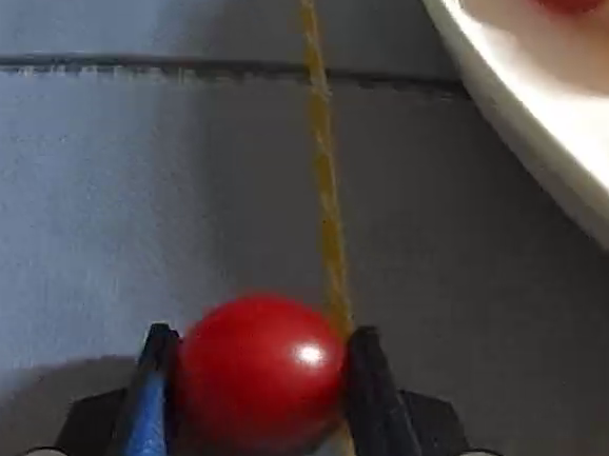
* **the red fruit at (260, 367) aperture needed:** 2.8 centimetres
* **the red fruit at (260, 367) camera range:** 10.3 centimetres
